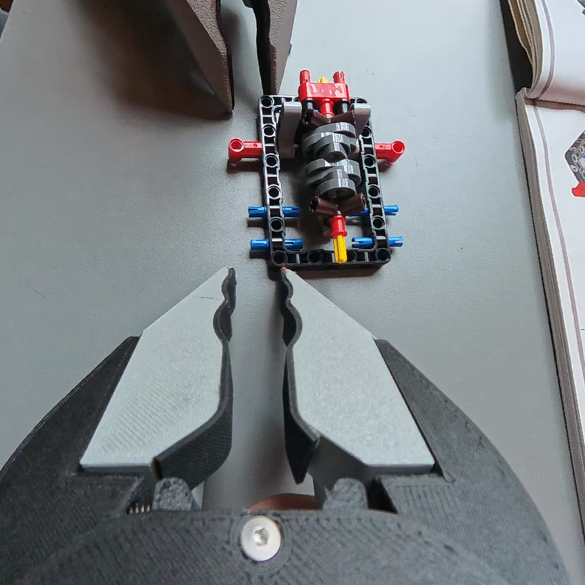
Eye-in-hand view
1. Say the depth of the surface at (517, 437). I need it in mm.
The camera depth at the surface at (517, 437) is 158 mm.
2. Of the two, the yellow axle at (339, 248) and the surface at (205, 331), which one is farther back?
In terms of distance to the camera, between the yellow axle at (339, 248) and the surface at (205, 331) the larger belongs to the yellow axle at (339, 248).
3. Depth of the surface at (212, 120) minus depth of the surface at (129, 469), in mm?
The offset in depth of the surface at (212, 120) relative to the surface at (129, 469) is 114 mm.
